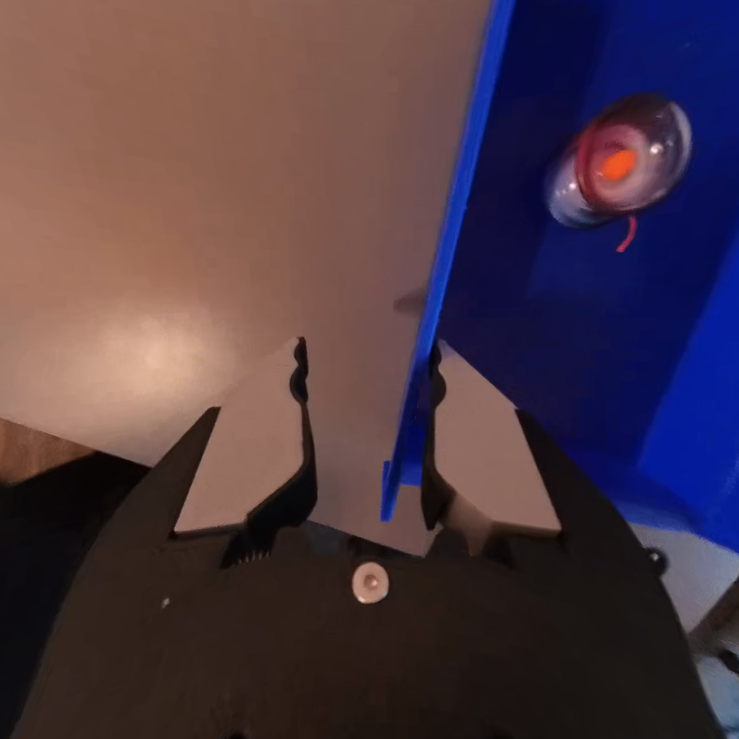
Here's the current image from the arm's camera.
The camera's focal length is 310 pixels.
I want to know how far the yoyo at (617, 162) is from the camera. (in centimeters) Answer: 16 centimeters
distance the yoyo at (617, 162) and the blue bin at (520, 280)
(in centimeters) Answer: 7 centimeters
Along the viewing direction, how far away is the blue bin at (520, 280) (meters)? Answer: 0.21 meters
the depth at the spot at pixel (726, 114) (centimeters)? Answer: 18 centimeters
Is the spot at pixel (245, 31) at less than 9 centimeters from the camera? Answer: Nope
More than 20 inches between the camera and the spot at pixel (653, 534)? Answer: Nope
